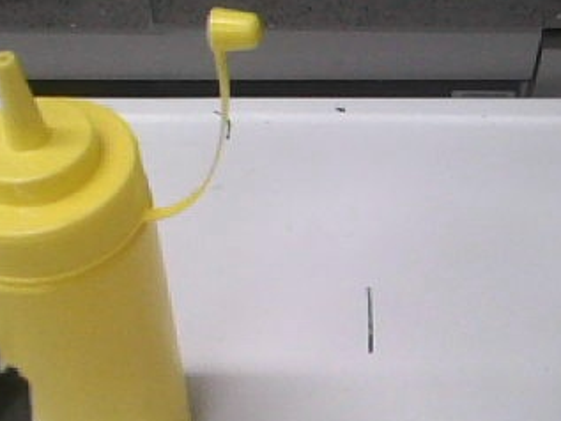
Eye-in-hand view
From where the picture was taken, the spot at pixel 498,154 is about 19.4in away.
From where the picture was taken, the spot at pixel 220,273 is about 17.3in away.
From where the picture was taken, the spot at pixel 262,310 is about 16.6in away.
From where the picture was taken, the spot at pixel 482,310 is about 16.5in away.
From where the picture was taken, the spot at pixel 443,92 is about 21.2in away.
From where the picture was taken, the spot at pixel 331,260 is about 17.5in away.
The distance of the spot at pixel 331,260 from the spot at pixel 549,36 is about 7.7in.
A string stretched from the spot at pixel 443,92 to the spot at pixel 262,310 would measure 7.9in.
